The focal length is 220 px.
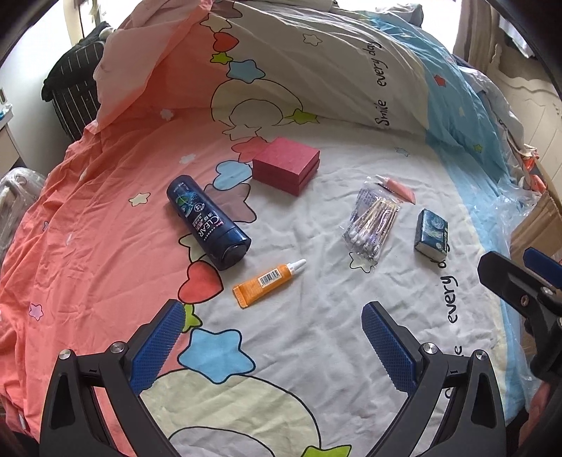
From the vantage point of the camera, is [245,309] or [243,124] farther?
[243,124]

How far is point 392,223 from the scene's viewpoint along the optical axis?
226 millimetres

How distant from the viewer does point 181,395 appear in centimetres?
13.5

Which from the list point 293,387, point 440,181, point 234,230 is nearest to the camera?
point 293,387

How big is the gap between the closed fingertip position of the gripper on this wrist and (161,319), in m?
0.07

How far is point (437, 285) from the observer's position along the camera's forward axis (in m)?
0.18

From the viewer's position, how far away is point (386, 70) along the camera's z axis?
26.4 cm

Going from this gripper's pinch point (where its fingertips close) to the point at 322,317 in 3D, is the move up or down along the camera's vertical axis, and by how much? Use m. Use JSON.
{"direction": "down", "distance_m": 0.030}

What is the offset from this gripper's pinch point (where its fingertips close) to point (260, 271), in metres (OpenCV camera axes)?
(-0.012, -0.007, 0.065)

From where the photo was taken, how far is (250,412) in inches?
5.20

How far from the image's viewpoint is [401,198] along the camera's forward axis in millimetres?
249

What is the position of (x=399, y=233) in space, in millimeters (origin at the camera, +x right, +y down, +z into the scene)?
(145, -8, 218)

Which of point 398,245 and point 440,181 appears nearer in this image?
point 398,245

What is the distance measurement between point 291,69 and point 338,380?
46.5 cm

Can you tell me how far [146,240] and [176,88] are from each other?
0.33 m

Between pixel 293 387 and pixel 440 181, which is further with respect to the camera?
pixel 440 181

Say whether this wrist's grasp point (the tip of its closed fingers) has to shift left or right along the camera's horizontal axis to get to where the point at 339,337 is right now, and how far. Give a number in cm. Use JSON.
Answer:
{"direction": "right", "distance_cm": 5.6}

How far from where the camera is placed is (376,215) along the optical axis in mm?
231

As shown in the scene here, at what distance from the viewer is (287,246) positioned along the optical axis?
208 mm

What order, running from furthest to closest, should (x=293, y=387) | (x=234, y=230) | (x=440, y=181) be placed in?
(x=440, y=181), (x=234, y=230), (x=293, y=387)

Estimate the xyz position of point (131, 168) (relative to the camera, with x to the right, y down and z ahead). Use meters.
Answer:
(-0.221, -0.113, 0.272)

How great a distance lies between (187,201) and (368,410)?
270 mm

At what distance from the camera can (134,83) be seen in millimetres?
245

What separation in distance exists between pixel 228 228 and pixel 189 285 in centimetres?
6.5

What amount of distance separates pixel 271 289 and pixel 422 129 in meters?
0.43

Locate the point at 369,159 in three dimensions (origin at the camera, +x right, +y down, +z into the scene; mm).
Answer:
(145, -123, 289)

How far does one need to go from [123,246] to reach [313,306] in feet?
0.69
